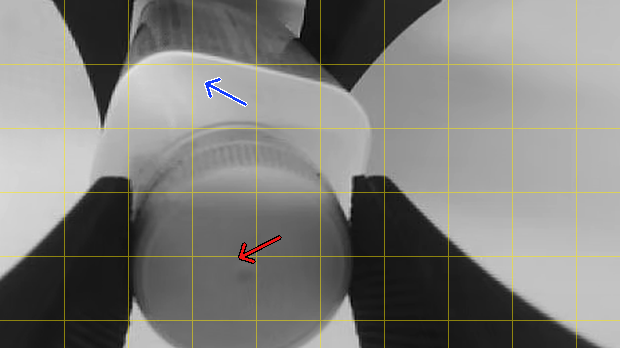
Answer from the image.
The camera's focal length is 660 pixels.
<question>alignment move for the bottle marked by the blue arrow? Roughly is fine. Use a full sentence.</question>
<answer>Lining the jaws up with the bottle marked by the blue arrow requires a translation of 7 mm left and 22 mm up.</answer>
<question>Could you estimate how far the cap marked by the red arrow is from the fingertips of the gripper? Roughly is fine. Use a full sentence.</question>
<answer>The separation between the fingertips and the cap marked by the red arrow measures 14 mm.</answer>
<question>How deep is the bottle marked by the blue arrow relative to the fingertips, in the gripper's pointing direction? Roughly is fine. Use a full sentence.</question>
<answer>Measured along the approach axis, the fingertips are short of the bottle marked by the blue arrow by 17 mm.</answer>
